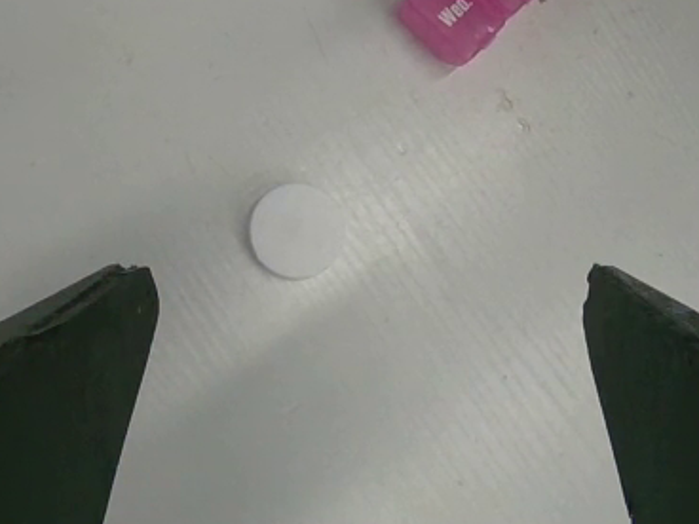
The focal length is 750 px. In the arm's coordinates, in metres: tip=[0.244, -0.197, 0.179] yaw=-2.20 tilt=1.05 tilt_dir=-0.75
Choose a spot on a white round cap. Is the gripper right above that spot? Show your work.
White round cap: at (297, 226)
Spot straight below the gripper: (289, 297)
Error right in the picture: about 0.002 m
Error up in the picture: about 0.029 m
Picture right, in the arm's axes = (cos(yaw), sin(yaw)) = (cos(-2.20), sin(-2.20)) = (-0.589, -0.808)
Picture up, in the arm's axes = (-sin(yaw), cos(yaw)) = (0.808, -0.589)
Move = error right * picture right + error up * picture up = 0.002 * (-0.589, -0.808) + 0.029 * (0.808, -0.589) = (0.022, -0.019) m
Target = tip + move = (0.244, -0.197) + (0.022, -0.019) = (0.266, -0.216) m
Length of the move = sqrt(0.022^2 + (-0.019)^2) = 0.029 m
Lined up (within 0.02 m)? 0.029 >= 0.02, so no
